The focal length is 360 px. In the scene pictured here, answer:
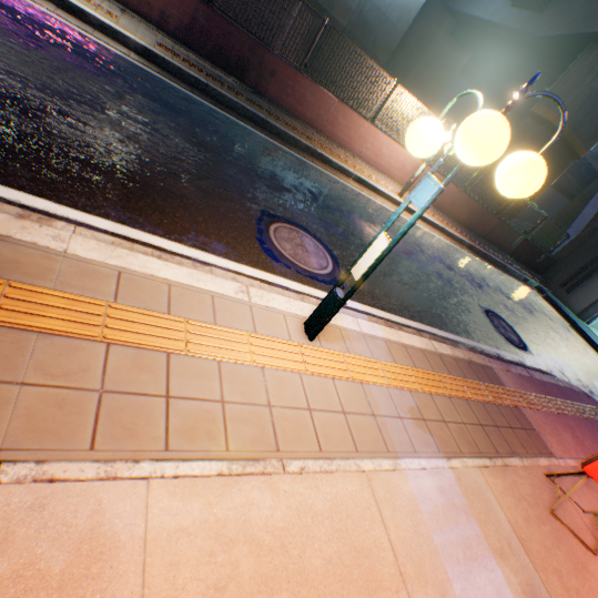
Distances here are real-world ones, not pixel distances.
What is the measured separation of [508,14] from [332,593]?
22914mm

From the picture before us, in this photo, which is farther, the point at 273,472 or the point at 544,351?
the point at 544,351

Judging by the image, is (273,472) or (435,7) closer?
(273,472)

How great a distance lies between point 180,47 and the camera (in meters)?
8.57

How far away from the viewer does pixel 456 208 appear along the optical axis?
13885 millimetres

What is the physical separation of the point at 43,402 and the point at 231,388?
1.01m

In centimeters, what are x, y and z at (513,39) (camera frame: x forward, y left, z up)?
(1704, -1031, 1242)

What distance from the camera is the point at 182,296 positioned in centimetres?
279

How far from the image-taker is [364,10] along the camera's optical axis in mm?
18326

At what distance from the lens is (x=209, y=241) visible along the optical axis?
12.9ft

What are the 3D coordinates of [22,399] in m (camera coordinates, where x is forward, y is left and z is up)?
(1.73, 1.29, -0.48)

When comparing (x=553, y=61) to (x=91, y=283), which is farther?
(x=553, y=61)

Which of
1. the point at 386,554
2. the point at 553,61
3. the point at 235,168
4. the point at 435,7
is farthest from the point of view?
the point at 435,7

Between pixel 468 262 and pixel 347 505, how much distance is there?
10.7 m

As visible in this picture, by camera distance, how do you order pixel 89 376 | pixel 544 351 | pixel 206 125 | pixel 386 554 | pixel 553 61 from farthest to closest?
pixel 553 61
pixel 544 351
pixel 206 125
pixel 386 554
pixel 89 376

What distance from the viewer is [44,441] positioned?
165cm

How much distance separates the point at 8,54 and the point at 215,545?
223 inches

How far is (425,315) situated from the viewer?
589 cm

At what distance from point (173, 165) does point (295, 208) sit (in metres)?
2.06

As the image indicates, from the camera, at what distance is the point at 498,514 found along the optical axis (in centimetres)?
295

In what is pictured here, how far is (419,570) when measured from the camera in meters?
2.15

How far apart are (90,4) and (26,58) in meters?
3.43

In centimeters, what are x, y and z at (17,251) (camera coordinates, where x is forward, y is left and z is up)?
(230, 173, 29)
